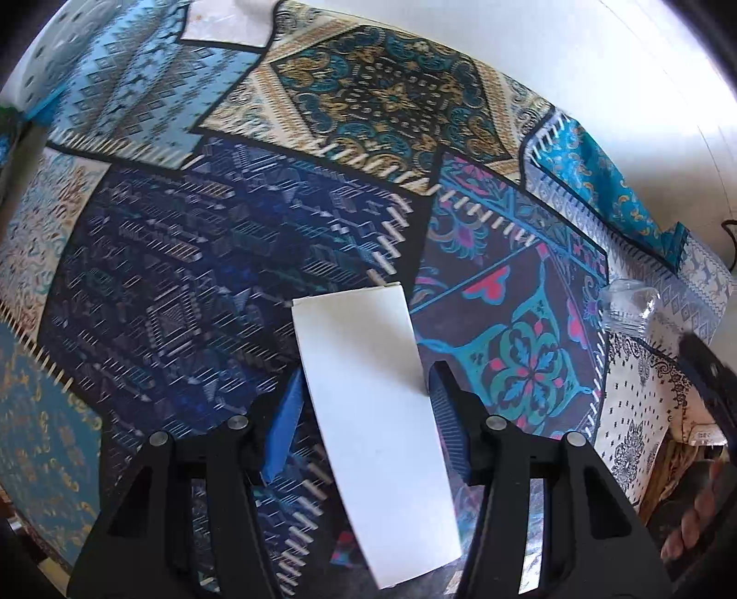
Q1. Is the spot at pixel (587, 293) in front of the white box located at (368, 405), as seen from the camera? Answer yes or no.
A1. No.

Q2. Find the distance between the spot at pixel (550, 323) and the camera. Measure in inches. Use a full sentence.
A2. The distance between the lens and the spot at pixel (550, 323) is 6.4 in.

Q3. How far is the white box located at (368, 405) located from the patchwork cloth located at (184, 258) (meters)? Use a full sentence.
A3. As the crow flies, the white box located at (368, 405) to the patchwork cloth located at (184, 258) is 0.112 m.

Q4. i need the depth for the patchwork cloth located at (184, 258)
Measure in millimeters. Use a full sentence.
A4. In this image, the depth of the patchwork cloth located at (184, 258) is roughly 119 mm.

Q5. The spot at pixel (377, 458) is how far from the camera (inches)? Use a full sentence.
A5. Along the camera's viewing axis, the spot at pixel (377, 458) is 4.1 in out.

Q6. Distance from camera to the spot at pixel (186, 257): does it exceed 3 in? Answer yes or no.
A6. Yes.

